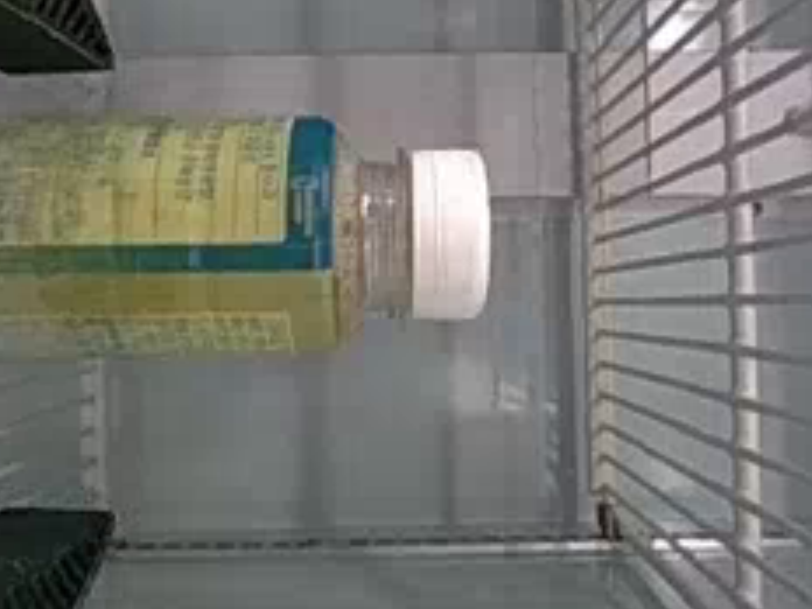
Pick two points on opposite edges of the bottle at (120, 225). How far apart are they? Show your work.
True span ≈ 5.0 cm
Edges: (118, 121), (124, 352)
Span in pixels = √((124 - 118)² + (352 - 121)²) = 231 px
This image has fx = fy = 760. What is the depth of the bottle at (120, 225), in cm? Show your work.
Distance from the camera = focal length · true span / span in pixels = 760 · 5.0 / 231 = 16.5 cm
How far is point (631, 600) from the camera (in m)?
0.334
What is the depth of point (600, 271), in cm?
41.2
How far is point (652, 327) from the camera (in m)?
0.445
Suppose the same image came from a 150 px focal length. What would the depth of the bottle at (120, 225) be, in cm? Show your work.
Distance from the camera = focal length · true span / span in pixels = 150 · 5.0 / 231 = 3.2 cm
